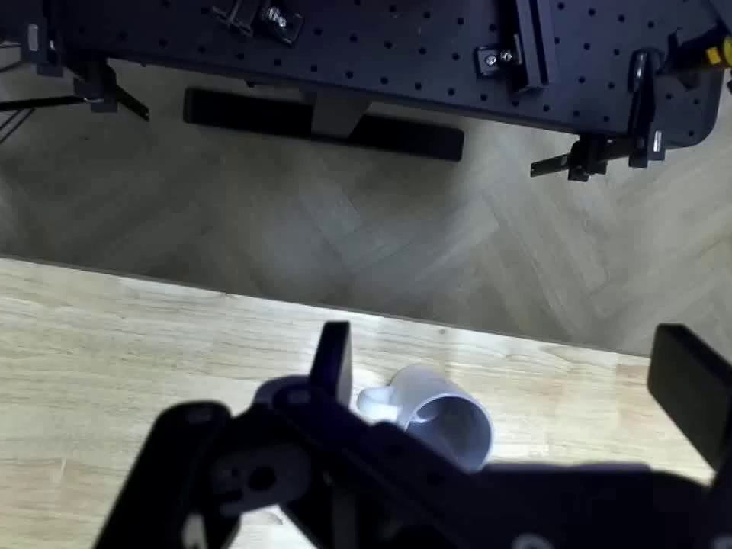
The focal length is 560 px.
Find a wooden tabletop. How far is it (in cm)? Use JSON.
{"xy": [60, 367], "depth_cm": 54.7}
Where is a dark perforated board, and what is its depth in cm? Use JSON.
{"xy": [396, 56], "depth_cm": 51.1}
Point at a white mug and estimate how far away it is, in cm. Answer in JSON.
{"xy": [428, 384], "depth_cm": 53.0}
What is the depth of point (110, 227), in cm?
117.6
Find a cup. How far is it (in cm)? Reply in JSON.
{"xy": [435, 416], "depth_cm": 61.3}
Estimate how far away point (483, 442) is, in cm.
51.6
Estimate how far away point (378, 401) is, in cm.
50.9
